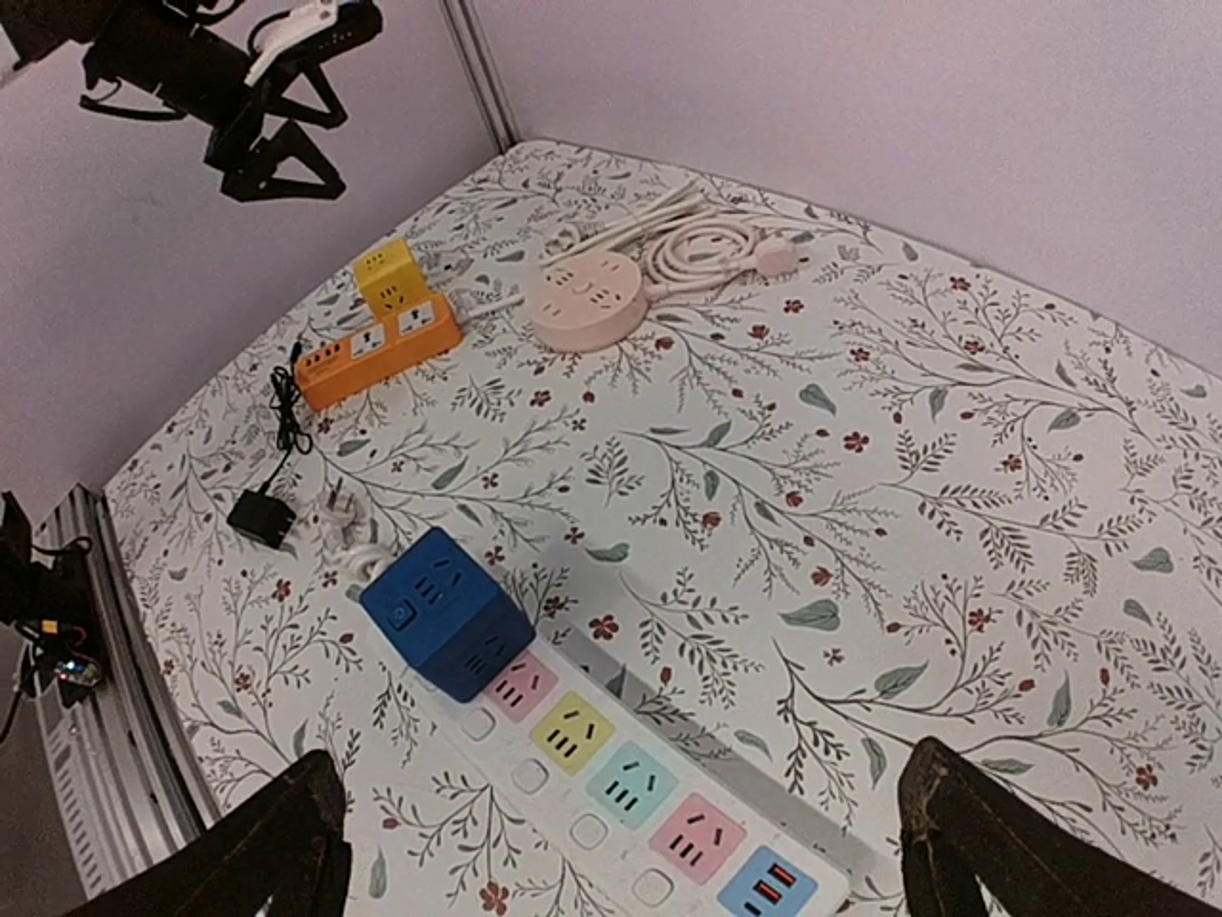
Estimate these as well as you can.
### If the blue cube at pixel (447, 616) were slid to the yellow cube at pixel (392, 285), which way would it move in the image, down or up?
up

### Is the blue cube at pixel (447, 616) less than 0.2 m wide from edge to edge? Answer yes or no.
yes

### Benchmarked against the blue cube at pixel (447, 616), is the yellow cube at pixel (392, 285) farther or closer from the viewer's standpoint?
farther

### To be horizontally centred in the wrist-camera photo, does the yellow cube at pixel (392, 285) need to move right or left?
right

